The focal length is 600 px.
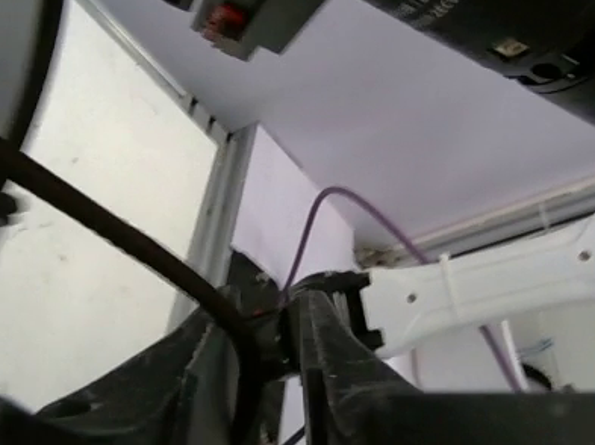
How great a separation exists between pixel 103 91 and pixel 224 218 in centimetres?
17.8

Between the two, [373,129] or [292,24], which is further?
[373,129]

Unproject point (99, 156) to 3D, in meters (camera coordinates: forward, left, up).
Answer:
(0.482, 0.161, 0.053)

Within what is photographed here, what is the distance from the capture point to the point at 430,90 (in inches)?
26.23

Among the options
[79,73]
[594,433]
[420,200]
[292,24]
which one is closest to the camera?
[594,433]

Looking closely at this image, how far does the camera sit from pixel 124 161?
50.5 cm

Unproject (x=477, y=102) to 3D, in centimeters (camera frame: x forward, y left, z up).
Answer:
(67.4, -20.3, 13.6)

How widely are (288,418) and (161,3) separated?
0.427 metres

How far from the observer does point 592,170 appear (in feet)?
2.435

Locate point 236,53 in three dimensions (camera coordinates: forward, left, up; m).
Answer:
(0.149, 0.015, 0.042)

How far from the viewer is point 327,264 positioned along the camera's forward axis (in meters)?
0.752

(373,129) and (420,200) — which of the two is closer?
(373,129)

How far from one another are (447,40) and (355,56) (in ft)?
1.726

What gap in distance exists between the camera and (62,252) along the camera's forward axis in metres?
0.420

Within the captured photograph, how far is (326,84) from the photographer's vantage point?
670 millimetres

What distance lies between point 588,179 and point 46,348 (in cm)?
66.2

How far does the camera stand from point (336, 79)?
2.178 feet

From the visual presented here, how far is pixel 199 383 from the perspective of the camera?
102mm

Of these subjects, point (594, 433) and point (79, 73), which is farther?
point (79, 73)

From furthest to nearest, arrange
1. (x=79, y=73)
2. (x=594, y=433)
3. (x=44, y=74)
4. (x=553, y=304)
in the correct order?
(x=79, y=73), (x=553, y=304), (x=44, y=74), (x=594, y=433)

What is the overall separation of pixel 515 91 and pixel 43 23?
57.9 centimetres

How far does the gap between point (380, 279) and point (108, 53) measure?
315 mm

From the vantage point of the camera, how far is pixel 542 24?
121 millimetres
